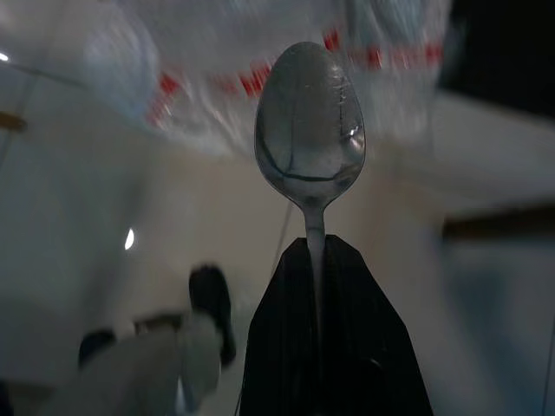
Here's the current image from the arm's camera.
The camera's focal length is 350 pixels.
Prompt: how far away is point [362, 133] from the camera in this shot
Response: 0.127 m

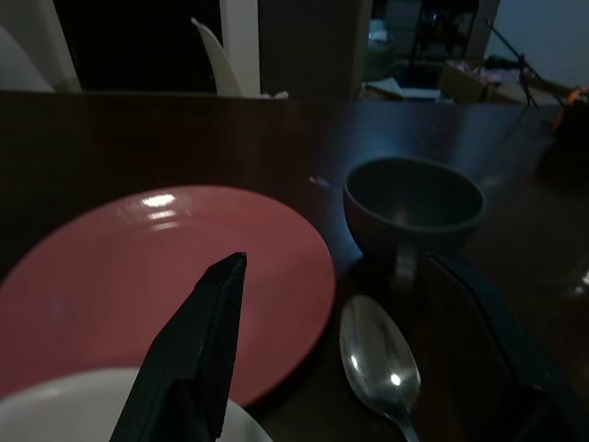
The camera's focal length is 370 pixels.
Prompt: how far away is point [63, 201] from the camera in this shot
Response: 0.355 m

